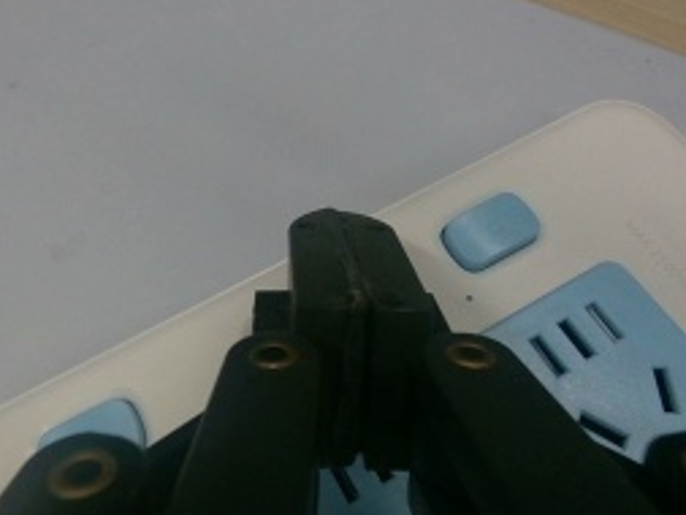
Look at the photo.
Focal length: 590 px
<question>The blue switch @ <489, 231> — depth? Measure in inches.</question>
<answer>Somewhere near 4.5 in.</answer>
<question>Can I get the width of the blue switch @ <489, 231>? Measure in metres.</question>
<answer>roughly 0.012 m</answer>
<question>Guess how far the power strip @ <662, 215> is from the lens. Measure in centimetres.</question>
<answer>Roughly 11.5 cm from the viewpoint.</answer>
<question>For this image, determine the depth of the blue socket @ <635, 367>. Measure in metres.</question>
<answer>It's about 0.102 m away.</answer>
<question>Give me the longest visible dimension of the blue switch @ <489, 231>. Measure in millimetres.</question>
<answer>I'd put the blue switch @ <489, 231> at 19 mm.</answer>
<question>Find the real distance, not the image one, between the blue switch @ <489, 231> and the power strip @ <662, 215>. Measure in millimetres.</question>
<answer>Best guess: 35 mm.</answer>
